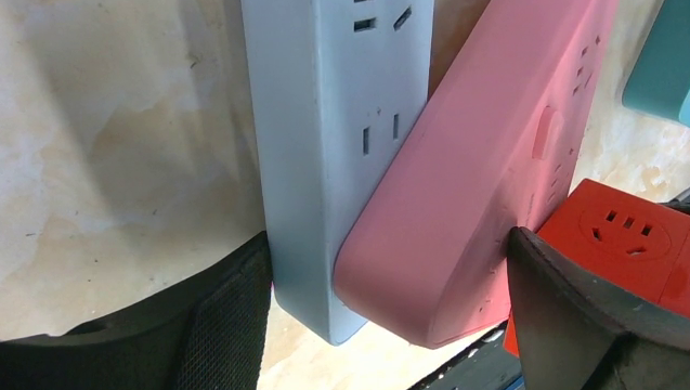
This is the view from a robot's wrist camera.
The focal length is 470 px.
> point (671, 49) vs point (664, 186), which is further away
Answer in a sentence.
Point (664, 186) is more distant.
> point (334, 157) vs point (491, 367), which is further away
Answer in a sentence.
Point (491, 367) is more distant.
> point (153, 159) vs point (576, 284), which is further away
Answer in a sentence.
Point (153, 159) is more distant.
